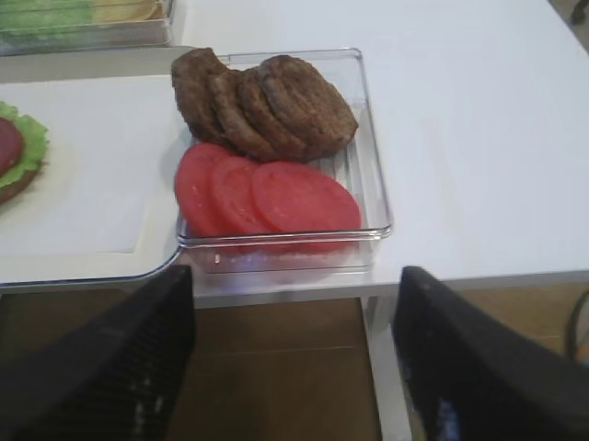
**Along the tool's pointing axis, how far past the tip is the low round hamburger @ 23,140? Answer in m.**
The low round hamburger @ 23,140: 0.248 metres.

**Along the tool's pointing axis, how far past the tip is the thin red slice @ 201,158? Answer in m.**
The thin red slice @ 201,158: 0.184 metres.

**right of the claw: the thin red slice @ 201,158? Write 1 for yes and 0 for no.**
0

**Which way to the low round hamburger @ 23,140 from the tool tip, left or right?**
Confirmed: left.

